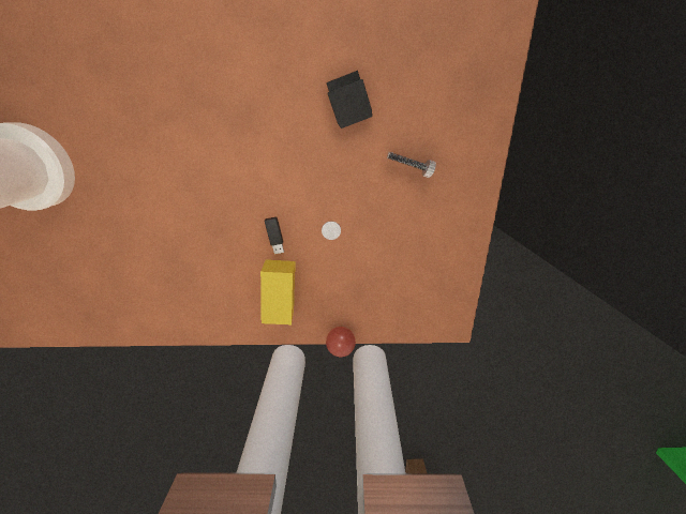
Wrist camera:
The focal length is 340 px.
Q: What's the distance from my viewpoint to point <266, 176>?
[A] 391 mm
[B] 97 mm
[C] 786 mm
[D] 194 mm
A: A
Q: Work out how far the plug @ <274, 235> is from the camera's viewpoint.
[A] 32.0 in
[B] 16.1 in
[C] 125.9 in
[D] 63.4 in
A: B
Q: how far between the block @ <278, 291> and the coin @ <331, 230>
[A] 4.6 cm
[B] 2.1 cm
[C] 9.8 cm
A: C
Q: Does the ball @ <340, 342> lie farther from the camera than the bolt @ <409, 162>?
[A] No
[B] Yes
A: B
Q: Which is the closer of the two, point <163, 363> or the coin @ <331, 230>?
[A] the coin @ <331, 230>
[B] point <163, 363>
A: A
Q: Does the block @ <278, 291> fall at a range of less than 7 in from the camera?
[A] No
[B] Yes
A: A
